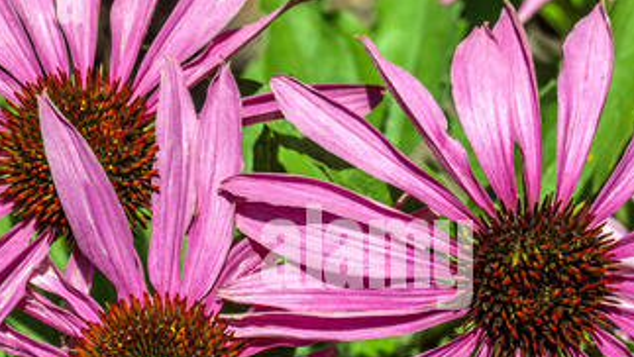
### Compute the real length of the drooping pink petal located at (171, 181). Answer in a sentence.
The overall length of the drooping pink petal located at (171, 181) works out to 1.6 inches.

### Let me know the depth of the pink coneflower located at (523, 289). Answer in a sentence.
From the lens, the pink coneflower located at (523, 289) is about 9.0 inches away.

### Report the depth value at the drooping pink petal located at (171, 181). Answer in a sentence.
The z-distance from the camera to the drooping pink petal located at (171, 181) is 8.7 inches.

